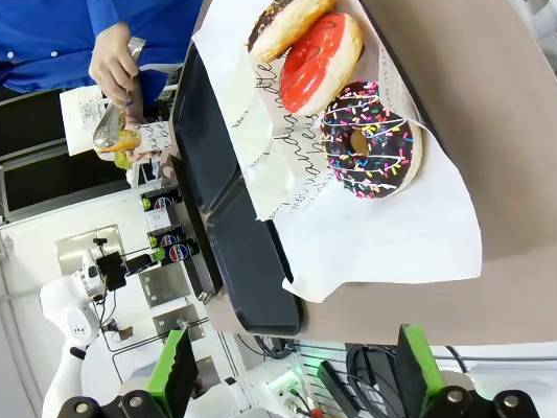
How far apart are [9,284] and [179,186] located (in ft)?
9.702

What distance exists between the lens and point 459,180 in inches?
8.20

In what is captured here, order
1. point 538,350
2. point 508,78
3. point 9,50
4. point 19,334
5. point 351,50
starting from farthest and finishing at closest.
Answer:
point 19,334
point 9,50
point 538,350
point 351,50
point 508,78

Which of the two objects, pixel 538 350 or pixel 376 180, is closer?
pixel 376 180

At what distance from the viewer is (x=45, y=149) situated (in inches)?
124.62

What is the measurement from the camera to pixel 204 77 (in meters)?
0.669

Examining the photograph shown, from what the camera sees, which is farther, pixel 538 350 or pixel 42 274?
pixel 42 274

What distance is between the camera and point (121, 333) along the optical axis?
3088mm

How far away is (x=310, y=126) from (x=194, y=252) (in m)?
0.718

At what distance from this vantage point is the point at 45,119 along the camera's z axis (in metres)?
3.183

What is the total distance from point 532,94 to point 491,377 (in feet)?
1.291

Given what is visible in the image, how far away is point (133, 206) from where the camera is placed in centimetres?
346.4

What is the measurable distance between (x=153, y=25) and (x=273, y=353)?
918mm

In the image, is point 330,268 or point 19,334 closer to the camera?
point 330,268

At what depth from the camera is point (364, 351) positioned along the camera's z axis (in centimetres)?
68.2

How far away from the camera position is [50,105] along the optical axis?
321.9 cm

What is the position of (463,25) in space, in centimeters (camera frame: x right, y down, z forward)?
(12.7, -12.9, 22.0)

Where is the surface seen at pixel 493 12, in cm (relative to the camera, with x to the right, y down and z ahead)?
(13.8, -13.0, 19.5)

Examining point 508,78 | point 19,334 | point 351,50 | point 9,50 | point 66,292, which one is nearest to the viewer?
point 508,78

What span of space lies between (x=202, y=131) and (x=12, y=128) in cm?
340.6

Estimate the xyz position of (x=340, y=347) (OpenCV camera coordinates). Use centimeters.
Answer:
(13.7, 30.8, 79.7)

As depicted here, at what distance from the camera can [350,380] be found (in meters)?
0.743

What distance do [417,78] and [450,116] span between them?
0.042m
